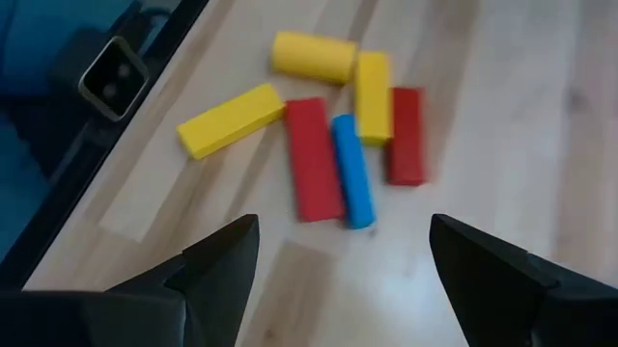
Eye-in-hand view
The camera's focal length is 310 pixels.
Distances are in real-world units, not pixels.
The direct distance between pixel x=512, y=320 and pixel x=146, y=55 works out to 0.28 m.
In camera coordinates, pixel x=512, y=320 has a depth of 0.07 m.
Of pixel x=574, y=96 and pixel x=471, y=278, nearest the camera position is pixel x=471, y=278.
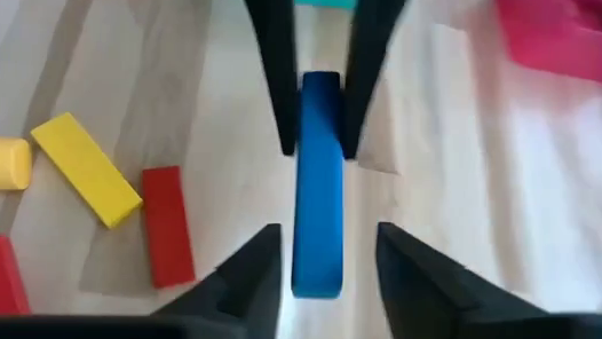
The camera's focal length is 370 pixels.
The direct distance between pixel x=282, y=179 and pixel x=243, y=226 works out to 0.05 m.
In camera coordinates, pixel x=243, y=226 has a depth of 0.26 m.
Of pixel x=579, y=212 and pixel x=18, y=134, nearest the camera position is pixel x=18, y=134.
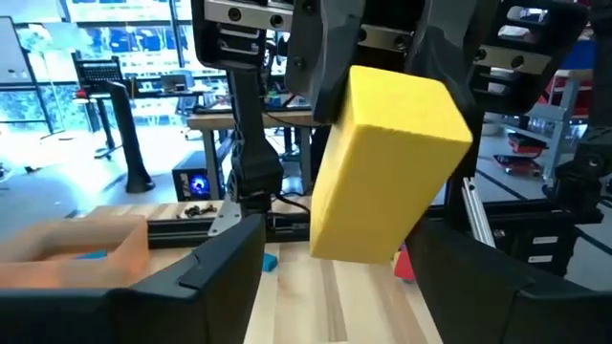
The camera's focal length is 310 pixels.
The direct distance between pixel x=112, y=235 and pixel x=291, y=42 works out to 0.54 m.
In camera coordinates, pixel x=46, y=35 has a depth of 3.34 m.
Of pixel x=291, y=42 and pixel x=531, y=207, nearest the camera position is pixel x=291, y=42.
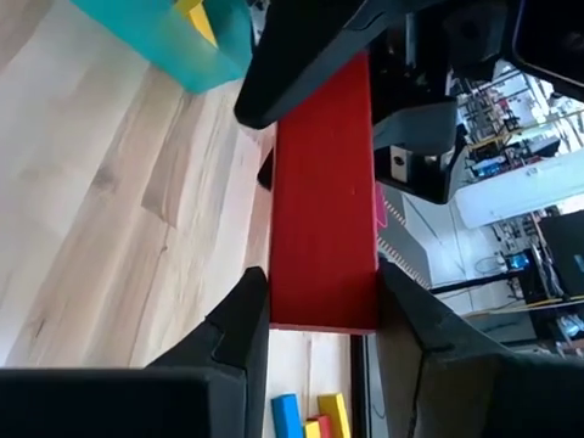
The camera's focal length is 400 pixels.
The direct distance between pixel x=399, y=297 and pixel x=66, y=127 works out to 0.27 m.
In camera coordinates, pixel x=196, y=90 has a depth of 0.40 m.
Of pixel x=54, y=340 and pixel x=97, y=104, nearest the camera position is pixel x=54, y=340.
